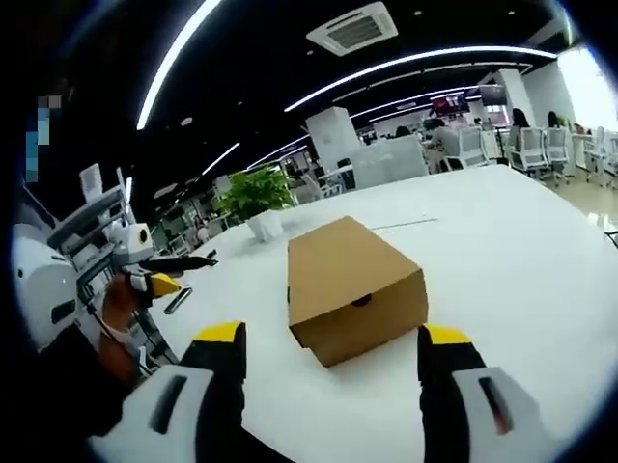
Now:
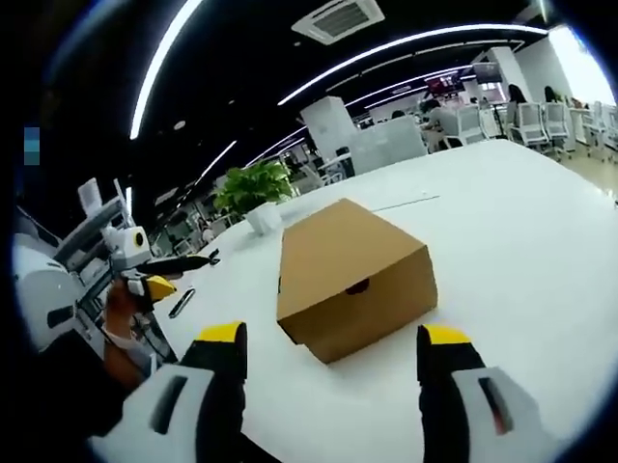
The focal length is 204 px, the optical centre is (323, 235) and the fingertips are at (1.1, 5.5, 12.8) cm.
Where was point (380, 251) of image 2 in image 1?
[381, 270]
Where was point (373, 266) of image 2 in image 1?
[374, 284]
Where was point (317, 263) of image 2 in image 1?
[324, 277]
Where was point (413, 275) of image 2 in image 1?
[409, 294]
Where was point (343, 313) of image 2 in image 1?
[346, 323]
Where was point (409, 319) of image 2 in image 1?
[404, 331]
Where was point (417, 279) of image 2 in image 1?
[412, 297]
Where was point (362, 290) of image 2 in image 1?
[364, 304]
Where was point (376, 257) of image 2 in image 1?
[377, 275]
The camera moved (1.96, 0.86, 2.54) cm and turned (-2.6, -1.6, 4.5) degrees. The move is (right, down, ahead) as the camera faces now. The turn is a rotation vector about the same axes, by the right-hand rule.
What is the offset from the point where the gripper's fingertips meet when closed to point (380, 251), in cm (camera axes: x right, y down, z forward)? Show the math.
In image 1: (381, 270)
Lens distortion: too large to triangulate
Estimated depth ≈ 20.1 cm
Right of the camera ≈ 5.9 cm
Down from the camera ≈ 1.6 cm
Offset = (right, down, depth) - fingertips = (5.9, 1.6, 20.1) - (1.1, 5.5, 12.8) = (4.8, -3.9, 7.3) cm
Between the fingers? no
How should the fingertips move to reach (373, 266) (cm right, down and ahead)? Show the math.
In image 1: (374, 284)
Lens distortion: too large to triangulate
Estimated depth ≈ 18.3 cm
Right of the camera ≈ 4.6 cm
Down from the camera ≈ 2.9 cm
Offset = (right, down, depth) - fingertips = (4.6, 2.9, 18.3) - (1.1, 5.5, 12.8) = (3.5, -2.6, 5.5) cm
Between the fingers? no
